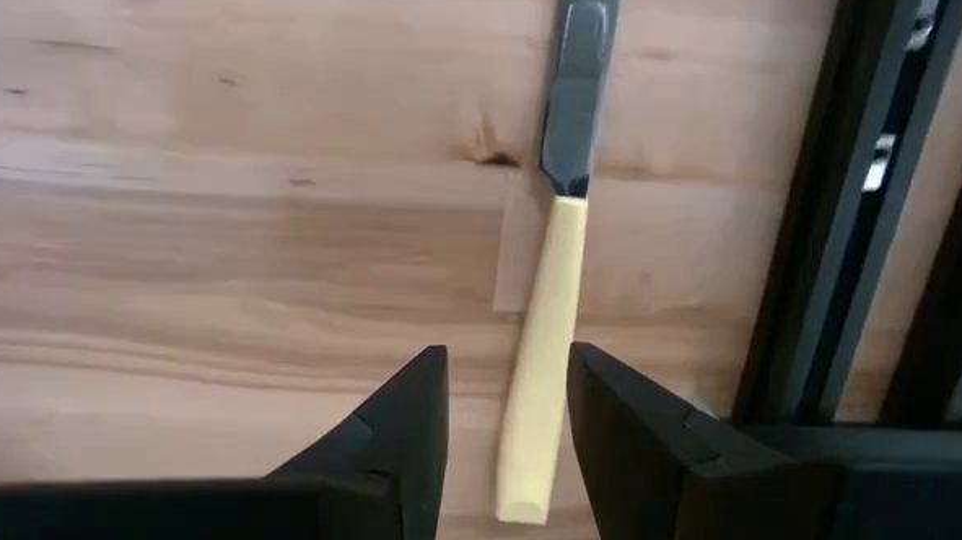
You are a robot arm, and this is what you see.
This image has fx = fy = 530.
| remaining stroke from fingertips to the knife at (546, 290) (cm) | 5.6 |
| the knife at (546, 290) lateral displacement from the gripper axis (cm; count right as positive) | +1.6 |
